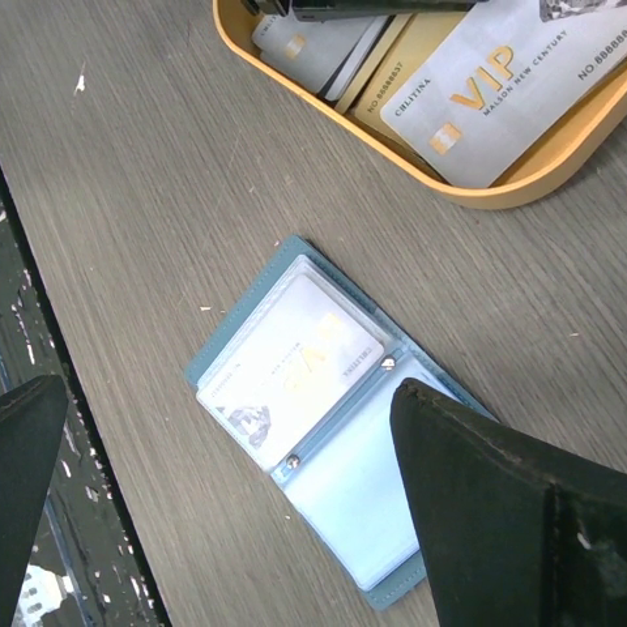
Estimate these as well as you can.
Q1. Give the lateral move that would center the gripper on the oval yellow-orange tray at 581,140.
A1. Right by 5 in.

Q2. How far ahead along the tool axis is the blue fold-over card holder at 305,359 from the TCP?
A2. 3 in.

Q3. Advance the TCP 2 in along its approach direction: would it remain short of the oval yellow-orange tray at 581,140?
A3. Yes.

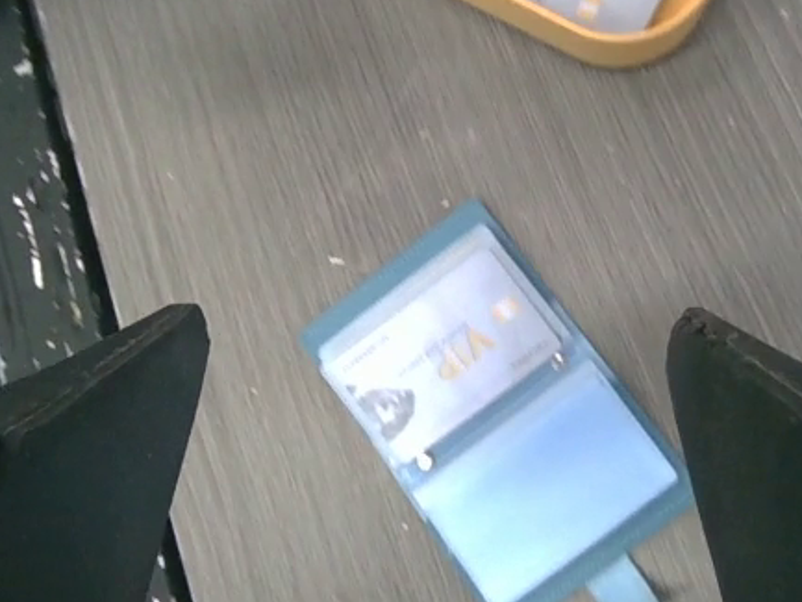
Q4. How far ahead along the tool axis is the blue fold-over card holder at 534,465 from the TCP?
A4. 2 in.

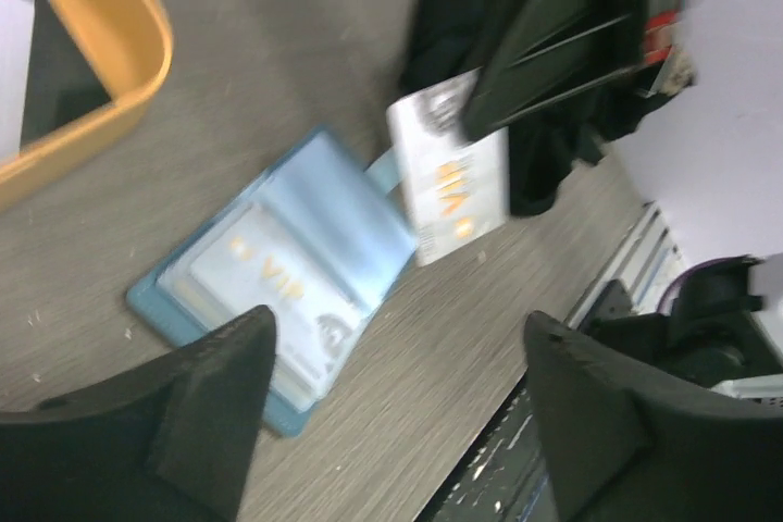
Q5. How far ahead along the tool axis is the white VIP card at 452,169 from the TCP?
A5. 4 in.

